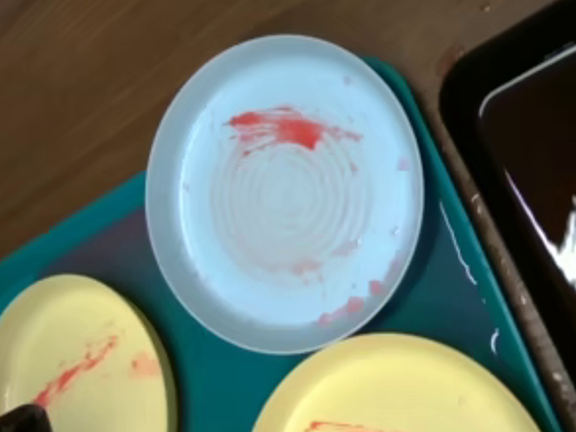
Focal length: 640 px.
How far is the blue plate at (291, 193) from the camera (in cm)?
37.8
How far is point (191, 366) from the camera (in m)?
0.418
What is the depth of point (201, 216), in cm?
41.3
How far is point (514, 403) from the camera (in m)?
0.309
